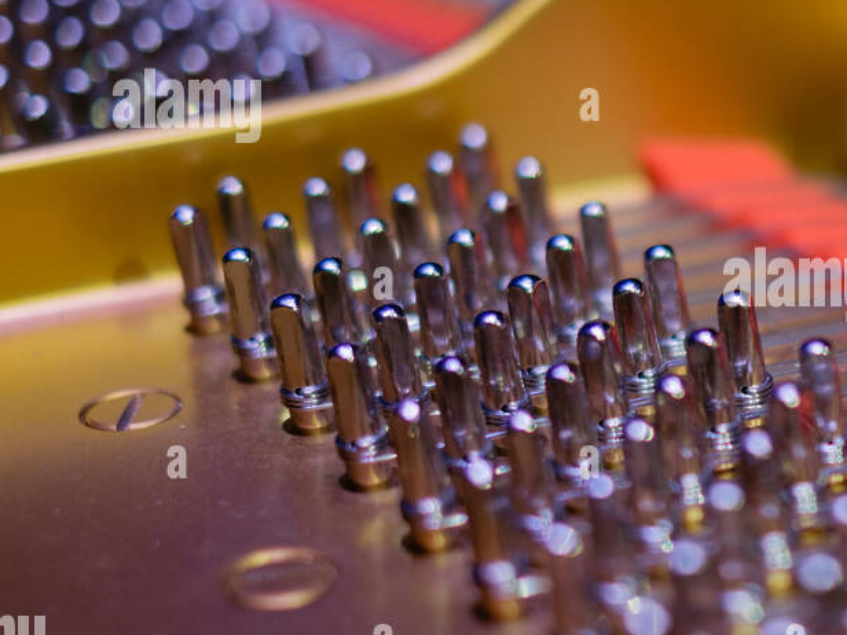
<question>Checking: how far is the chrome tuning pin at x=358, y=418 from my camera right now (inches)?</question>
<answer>22.2 in</answer>
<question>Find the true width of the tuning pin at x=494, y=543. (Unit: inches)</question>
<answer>0.3 in</answer>
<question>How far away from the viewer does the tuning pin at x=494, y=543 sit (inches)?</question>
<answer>20.5 in</answer>
